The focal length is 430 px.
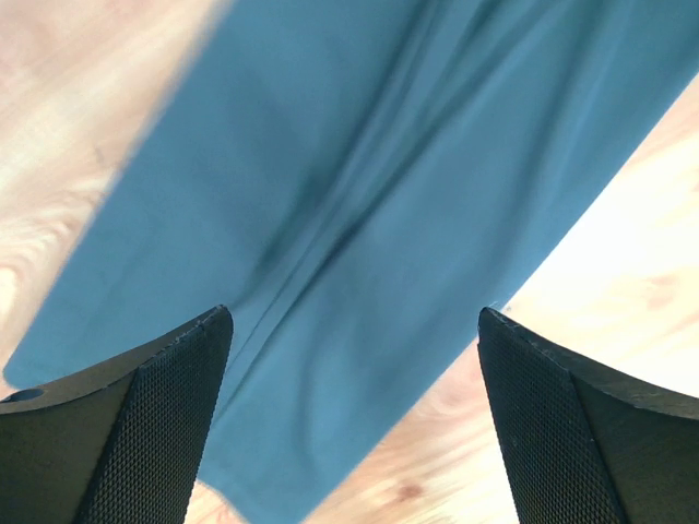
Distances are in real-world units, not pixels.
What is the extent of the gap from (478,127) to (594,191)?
7.4 cm

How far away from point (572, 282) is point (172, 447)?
22.4 cm

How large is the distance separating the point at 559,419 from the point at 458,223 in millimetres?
155

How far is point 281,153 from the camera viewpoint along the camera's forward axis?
0.733 feet

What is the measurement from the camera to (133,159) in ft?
0.738

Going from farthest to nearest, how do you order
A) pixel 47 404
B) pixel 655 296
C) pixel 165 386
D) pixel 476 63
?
1. pixel 655 296
2. pixel 476 63
3. pixel 165 386
4. pixel 47 404

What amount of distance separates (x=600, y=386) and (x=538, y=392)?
18mm

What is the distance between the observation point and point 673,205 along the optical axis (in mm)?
232

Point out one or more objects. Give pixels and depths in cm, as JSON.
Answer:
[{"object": "smooth cloth", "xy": [360, 164], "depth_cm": 22.5}]

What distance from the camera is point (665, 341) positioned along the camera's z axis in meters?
0.255

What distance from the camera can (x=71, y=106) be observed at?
21.7 centimetres

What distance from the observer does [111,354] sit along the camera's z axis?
0.257 metres

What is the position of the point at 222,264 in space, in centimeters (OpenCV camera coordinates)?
(-7.6, 0.0, 24.1)

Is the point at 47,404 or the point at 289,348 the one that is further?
the point at 289,348

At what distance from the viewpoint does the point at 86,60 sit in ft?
0.693

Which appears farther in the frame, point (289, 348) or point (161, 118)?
point (289, 348)

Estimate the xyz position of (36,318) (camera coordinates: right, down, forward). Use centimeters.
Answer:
(-19.1, 3.2, 25.1)

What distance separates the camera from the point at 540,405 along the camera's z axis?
0.099 metres
